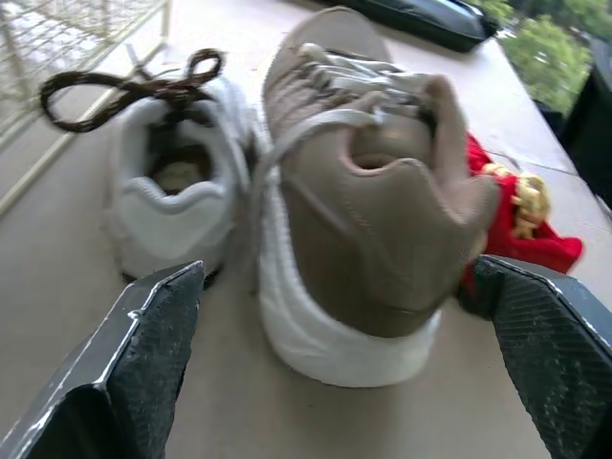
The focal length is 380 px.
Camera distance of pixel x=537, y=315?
75 millimetres
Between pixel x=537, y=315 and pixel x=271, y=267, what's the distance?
102 millimetres
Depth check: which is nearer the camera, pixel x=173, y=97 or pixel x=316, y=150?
pixel x=316, y=150
